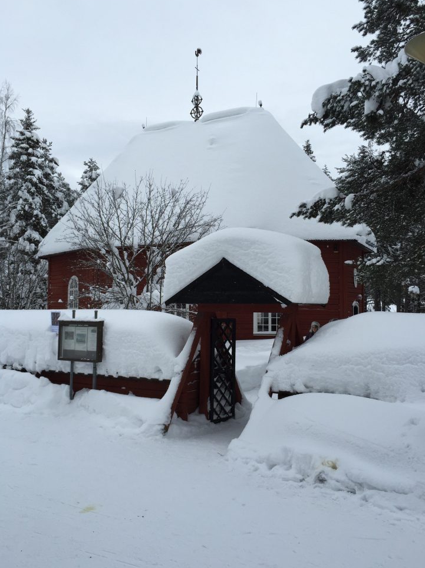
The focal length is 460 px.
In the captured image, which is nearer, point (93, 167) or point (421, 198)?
point (421, 198)

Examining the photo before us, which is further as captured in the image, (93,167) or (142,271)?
(93,167)

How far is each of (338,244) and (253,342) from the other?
15.6 feet

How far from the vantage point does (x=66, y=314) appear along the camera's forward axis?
915 cm

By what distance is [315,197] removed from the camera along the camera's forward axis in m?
10.6

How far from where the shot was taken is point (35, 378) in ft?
29.8

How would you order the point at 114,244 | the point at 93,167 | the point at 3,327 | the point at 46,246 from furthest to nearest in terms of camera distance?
1. the point at 93,167
2. the point at 46,246
3. the point at 114,244
4. the point at 3,327

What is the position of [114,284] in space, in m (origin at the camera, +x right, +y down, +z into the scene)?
(-3.24, 0.03, 15.13)

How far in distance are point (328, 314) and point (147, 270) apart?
7.83 m

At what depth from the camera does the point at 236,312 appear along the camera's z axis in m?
7.59

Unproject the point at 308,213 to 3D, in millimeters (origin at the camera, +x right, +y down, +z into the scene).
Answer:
(2257, -1654, 10806)

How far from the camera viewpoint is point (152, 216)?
13038mm

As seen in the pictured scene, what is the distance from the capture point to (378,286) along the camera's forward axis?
1663 cm

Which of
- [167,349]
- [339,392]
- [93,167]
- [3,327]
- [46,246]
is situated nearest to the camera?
[339,392]

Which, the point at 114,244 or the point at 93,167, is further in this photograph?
the point at 93,167

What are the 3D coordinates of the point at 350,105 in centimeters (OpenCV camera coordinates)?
(260, -336, 868)

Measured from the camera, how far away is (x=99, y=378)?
8.54 m

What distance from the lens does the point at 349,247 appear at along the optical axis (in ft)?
56.5

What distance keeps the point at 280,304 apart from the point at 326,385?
5.45ft

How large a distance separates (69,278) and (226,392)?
13992 mm

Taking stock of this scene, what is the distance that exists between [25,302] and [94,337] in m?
10.9

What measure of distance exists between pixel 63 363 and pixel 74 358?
50 cm

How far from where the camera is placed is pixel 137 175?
2051 centimetres
